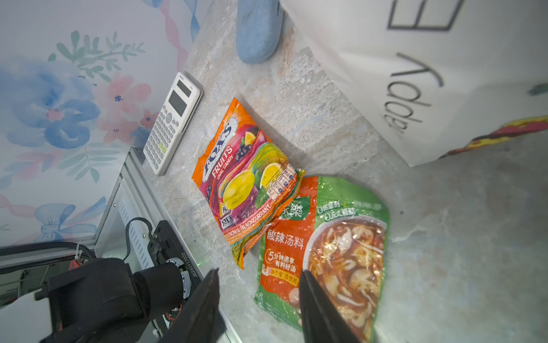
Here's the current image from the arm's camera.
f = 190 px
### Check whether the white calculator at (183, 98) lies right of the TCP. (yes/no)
no

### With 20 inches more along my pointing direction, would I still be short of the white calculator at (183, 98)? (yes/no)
no

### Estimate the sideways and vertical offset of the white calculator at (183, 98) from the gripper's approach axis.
5.4 inches to the left and 1.8 inches up

